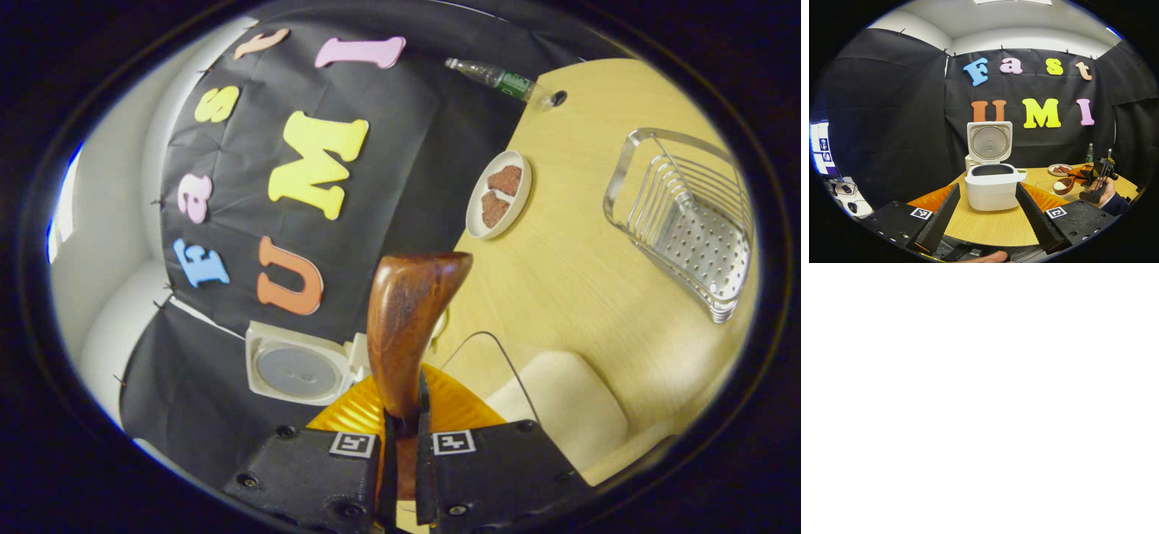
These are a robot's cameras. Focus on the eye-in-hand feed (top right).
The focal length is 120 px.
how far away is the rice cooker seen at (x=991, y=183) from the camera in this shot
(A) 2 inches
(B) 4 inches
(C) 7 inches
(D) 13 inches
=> D
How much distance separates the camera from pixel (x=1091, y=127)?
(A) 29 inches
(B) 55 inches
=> A
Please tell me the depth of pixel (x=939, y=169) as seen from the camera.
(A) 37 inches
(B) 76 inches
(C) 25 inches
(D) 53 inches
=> A
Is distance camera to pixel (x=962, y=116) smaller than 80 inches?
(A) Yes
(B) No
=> A
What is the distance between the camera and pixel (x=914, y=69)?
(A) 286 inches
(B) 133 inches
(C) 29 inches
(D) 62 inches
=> C
